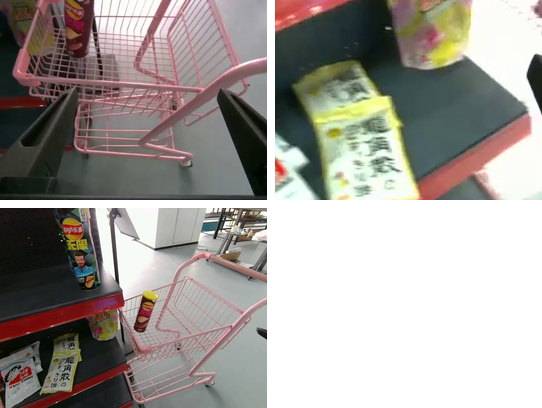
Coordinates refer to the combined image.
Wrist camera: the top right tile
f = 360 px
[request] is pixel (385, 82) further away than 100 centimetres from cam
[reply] No.
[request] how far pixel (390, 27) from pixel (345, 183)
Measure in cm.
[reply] Around 33.2 centimetres.
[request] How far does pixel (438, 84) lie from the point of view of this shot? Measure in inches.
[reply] Around 26.6 inches.
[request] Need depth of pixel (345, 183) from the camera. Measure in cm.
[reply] Around 52.1 centimetres.
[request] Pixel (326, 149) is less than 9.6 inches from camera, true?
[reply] No.
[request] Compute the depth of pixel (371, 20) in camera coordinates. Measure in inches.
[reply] Around 26.7 inches.
